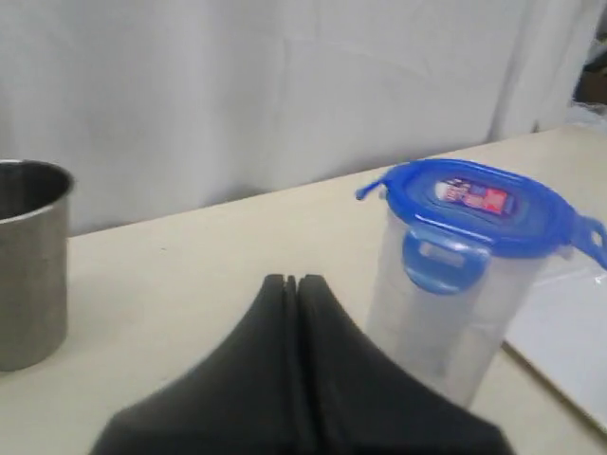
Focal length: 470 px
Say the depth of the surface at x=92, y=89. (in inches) Maybe 16.6 in.
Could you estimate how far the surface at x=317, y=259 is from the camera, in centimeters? It's roughly 45.9 cm from the lens.
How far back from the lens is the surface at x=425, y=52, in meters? About 0.647 m from the camera.
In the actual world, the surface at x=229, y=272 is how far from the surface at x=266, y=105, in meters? The distance is about 0.215 m.
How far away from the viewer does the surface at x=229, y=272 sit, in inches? 16.9 in from the camera.
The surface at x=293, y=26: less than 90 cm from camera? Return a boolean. true
